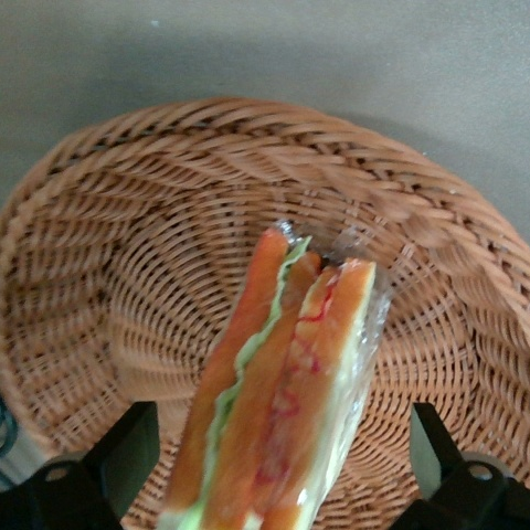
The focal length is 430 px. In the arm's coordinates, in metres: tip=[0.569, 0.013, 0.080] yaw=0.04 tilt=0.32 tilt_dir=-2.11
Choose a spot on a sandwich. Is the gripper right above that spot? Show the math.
Sandwich: at (284, 388)
Going straight down, the gripper lands at: (288, 407)
Error right in the image ≈ 0.001 m
Error up in the image ≈ 0.013 m
Image right, in the arm's axes = (cos(yaw), sin(yaw)) = (cos(0.04), sin(0.04)) = (0.999, 0.040)
Image up, in the arm's axes = (-sin(yaw), cos(yaw)) = (-0.040, 0.999)
Move = error right × image right + error up × image up = 0.001 × (0.999, 0.040) + 0.013 × (-0.040, 0.999) = (0.000, 0.013) m
Target = tip + move = (0.569, 0.013) + (0.000, 0.013) = (0.569, 0.026) m
Distance to move = √(0.000² + 0.013²) = 0.013 m
Lined up (within 0.02 m)? 0.013 < 0.02, so yes
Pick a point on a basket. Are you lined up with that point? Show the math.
Basket: at (163, 221)
Going straight down, the gripper lands at: (288, 407)
Error right in the image ≈ -0.079 m
Error up in the image ≈ 0.048 m
Image right, in the arm's axes = (cos(yaw), sin(yaw)) = (cos(0.04), sin(0.04)) = (0.999, 0.040)
Image up, in the arm's axes = (-sin(yaw), cos(yaw)) = (-0.040, 0.999)
Move = error right × image right + error up × image up = -0.079 × (0.999, 0.040) + 0.048 × (-0.040, 0.999) = (-0.081, 0.045) m
Target = tip + move = (0.569, 0.013) + (-0.081, 0.045) = (0.488, 0.058) m
Distance to move = √((-0.081)² + 0.045²) = 0.093 m
Lined up (within 0.02 m)? 0.093 ≥ 0.02, so no
